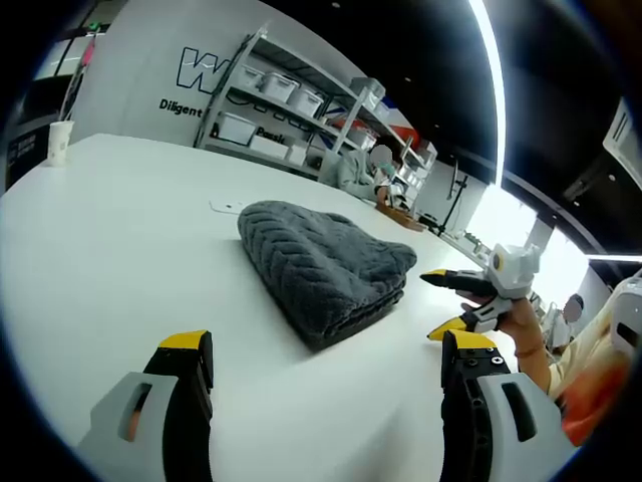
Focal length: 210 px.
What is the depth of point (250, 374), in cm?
11.5
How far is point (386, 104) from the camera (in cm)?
350.0
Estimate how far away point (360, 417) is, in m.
0.113
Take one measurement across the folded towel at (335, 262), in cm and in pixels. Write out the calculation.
Physical size ≈ 16.9 cm
Edges: (300, 206), (374, 323)
Apparent size = √((374 − 300)² + (323 − 206)²) = 138 px
